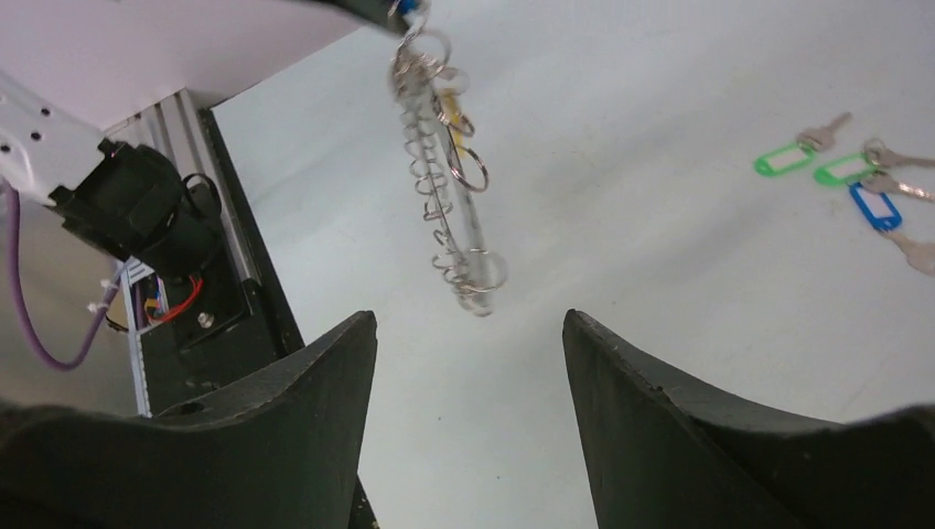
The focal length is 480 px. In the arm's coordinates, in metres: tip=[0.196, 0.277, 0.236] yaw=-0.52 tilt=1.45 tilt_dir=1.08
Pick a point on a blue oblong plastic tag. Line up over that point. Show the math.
Blue oblong plastic tag: pixel (874, 204)
Spot straight below the gripper: (539, 456)
Error right in the image ≈ 0.277 m
Error up in the image ≈ 0.176 m
Image right, in the arm's axes = (cos(yaw), sin(yaw)) = (cos(-0.52), sin(-0.52)) = (0.868, -0.497)
Image up, in the arm's axes = (-sin(yaw), cos(yaw)) = (0.497, 0.868)
Move = error right × image right + error up × image up = 0.277 × (0.868, -0.497) + 0.176 × (0.497, 0.868) = (0.328, 0.015) m
Goal = tip + move = (0.196, 0.277) + (0.328, 0.015) = (0.524, 0.292) m
Length of the move = √(0.328² + 0.015²) = 0.328 m
Lined up to begin with (within 0.02 m)? 0.328 ≥ 0.02, so no
